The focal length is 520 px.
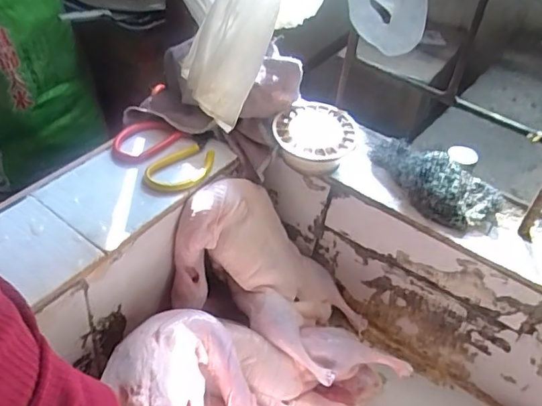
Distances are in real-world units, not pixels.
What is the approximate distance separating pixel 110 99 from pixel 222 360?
1.065m

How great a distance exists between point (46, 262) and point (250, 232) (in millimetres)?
219

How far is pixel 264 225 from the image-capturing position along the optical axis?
23.94 inches

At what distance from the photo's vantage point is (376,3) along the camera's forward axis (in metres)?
0.330

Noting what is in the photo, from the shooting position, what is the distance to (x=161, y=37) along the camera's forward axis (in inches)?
49.55

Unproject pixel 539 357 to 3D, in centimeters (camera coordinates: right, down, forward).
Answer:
(28.8, 16.5, 56.0)

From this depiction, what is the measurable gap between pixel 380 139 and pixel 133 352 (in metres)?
0.367

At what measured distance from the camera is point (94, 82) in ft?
4.605

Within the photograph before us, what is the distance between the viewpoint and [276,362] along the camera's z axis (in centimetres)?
58.4

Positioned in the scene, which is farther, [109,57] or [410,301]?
[109,57]

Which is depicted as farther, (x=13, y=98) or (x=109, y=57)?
(x=109, y=57)

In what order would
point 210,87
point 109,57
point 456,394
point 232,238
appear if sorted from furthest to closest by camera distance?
1. point 109,57
2. point 456,394
3. point 232,238
4. point 210,87

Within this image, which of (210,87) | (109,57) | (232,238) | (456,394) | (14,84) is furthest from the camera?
(109,57)

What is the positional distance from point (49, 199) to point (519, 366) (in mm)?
530

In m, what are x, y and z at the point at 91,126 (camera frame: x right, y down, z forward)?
(-0.453, -0.192, 1.323)

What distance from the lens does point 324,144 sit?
0.567 meters

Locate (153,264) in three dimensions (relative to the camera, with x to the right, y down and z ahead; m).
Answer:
(-0.125, 0.065, 0.555)

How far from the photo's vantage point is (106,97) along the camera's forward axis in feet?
4.681

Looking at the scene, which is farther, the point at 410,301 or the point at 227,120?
the point at 410,301

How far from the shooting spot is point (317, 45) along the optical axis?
128.9cm

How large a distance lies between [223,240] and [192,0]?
249mm

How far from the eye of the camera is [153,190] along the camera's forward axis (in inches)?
20.96

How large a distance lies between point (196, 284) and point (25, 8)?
0.848 meters
